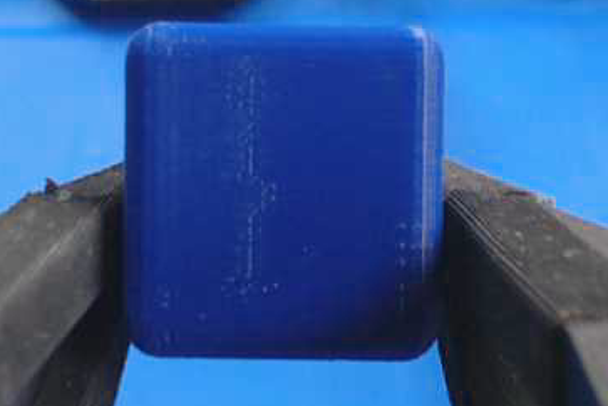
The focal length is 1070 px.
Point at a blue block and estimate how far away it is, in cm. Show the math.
Pixel: (282, 145)
Edges: (281, 358), (285, 28)
Apparent size = √((285 − 281)² + (358 − 28)²) = 330 px
Real size ≈ 4.0 cm
Depth = focal length × real size / apparent size = 1070 × 4.0 / 330 = 13.0 cm
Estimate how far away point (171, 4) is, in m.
0.636
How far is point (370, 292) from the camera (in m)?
0.128
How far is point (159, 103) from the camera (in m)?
0.128
